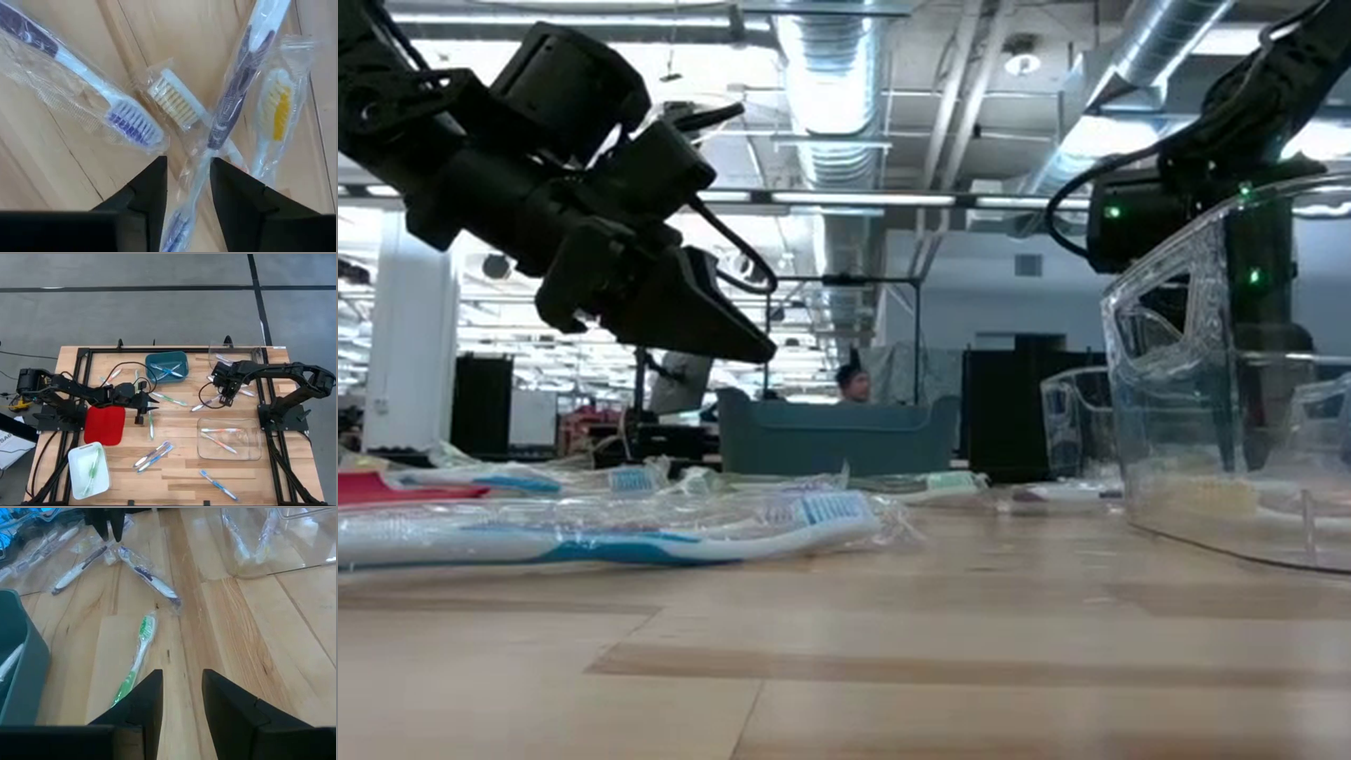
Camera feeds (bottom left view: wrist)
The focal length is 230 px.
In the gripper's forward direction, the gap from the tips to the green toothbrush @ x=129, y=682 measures 8.8cm.
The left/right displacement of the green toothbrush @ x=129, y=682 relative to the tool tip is 4.4cm left.
